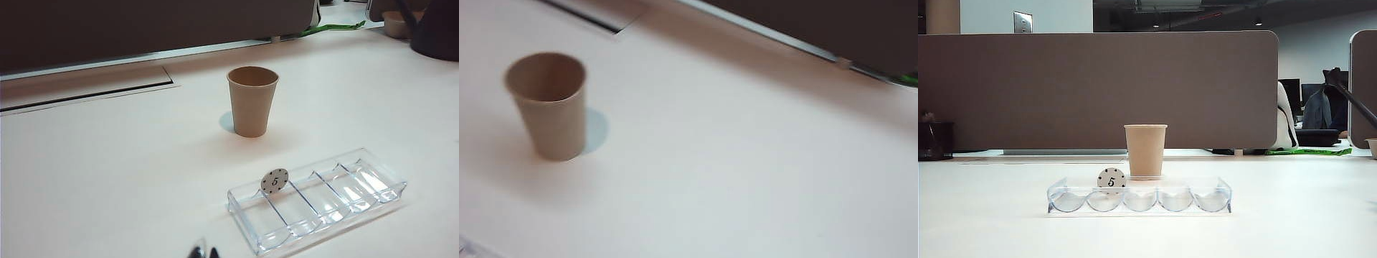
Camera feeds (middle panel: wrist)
how long is the thing, the cup located at x=548, y=103
Looks like 10.7 centimetres.
What's the camera's distance to the cup located at x=548, y=103?
The camera is 36.5 centimetres from the cup located at x=548, y=103.
